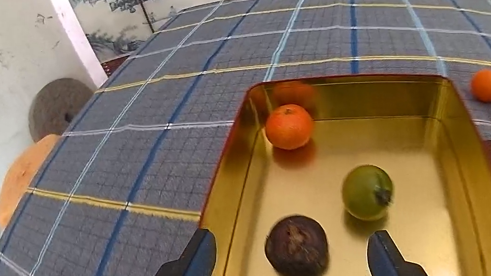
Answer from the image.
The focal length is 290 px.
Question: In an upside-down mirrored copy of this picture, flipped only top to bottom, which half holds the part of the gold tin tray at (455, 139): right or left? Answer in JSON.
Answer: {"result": "right"}

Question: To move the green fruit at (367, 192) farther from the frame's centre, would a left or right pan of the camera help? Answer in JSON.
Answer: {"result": "left"}

